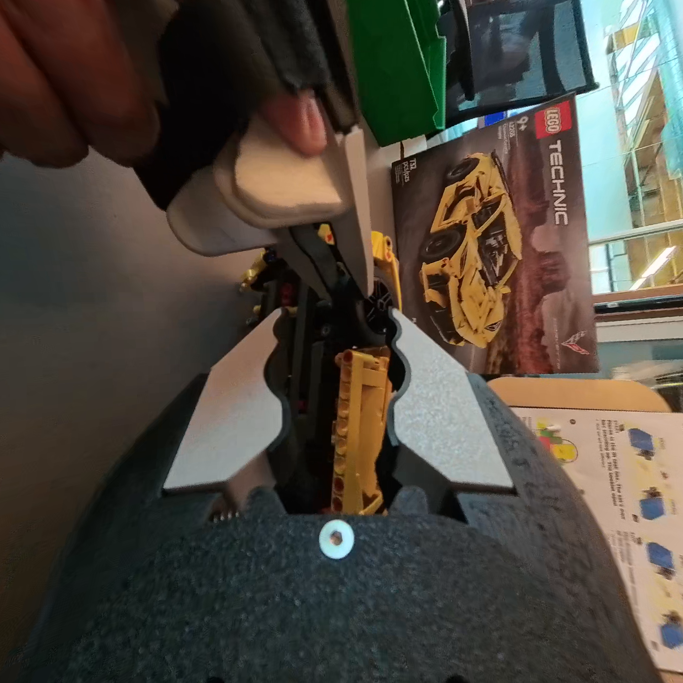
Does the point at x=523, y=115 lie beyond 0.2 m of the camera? Yes.
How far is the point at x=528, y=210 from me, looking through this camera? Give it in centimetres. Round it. 41 cm.
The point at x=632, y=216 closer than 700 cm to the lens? Yes.
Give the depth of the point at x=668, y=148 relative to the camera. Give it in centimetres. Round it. 347 cm.
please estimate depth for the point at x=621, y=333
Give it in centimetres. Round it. 295 cm.
